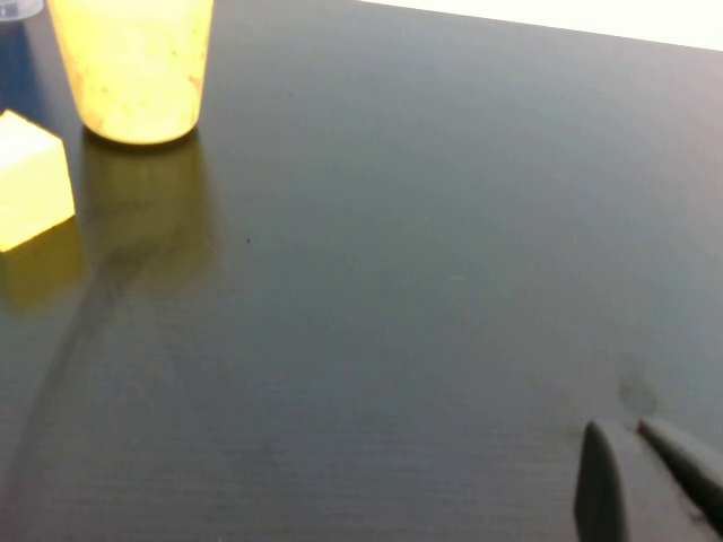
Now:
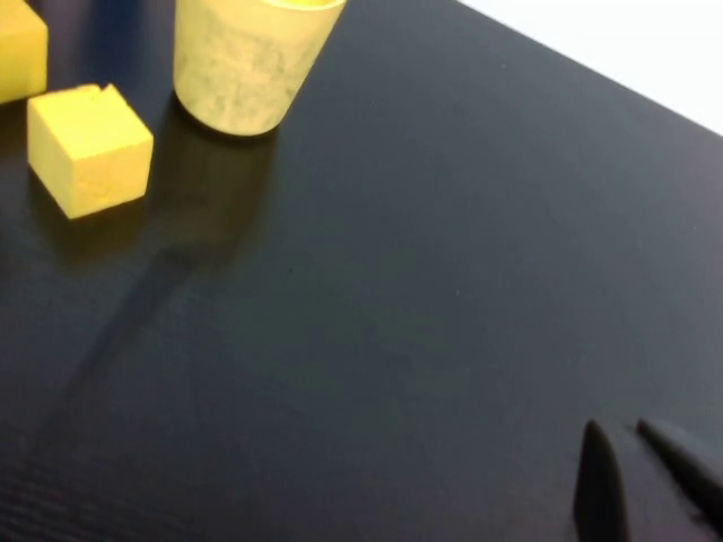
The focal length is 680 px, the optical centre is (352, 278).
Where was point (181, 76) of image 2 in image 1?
[82, 99]
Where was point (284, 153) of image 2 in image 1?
[211, 143]
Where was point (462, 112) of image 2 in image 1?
[379, 69]
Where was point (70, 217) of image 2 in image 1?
[3, 249]
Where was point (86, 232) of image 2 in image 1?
[22, 258]
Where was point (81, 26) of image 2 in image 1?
out of view
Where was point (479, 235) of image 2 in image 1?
[436, 160]
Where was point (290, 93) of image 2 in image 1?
[195, 81]
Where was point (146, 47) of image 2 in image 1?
[42, 95]
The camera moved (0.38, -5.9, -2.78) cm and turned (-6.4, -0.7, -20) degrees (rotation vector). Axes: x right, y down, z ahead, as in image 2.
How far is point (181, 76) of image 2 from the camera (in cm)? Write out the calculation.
In image 1: (82, 99)
Lens distortion: small
Without the rotation = (82, 99) rotated by (6.4, 0.7, 20) degrees = (174, -68)
Parallax in y = -68 - 76 = -144 px
Pixels from centre = -68 - 278 = -346 px
Depth = (focal length · move down - pixels from centre · move ahead) / parallax = (680 · (-5.9) - (-346) · (-2.78)) / (-144) = (-4012 - 961.88) / (-144) = -4973.88 / (-144) = 34.5 cm
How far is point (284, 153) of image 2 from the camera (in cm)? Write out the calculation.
In image 1: (211, 143)
Lens distortion: small
Without the rotation = (211, 143) rotated by (6.4, 0.7, 20) degrees = (285, 23)
Parallax in y = 23 - 153 = -130 px
Pixels from centre = 23 - 278 = -255 px
Depth = (focal length · move down - pixels from centre · move ahead) / parallax = (680 · (-5.9) - (-255) · (-2.78)) / (-130) = (-4012 - 708.9) / (-130) = -4720.9 / (-130) = 36.3 cm
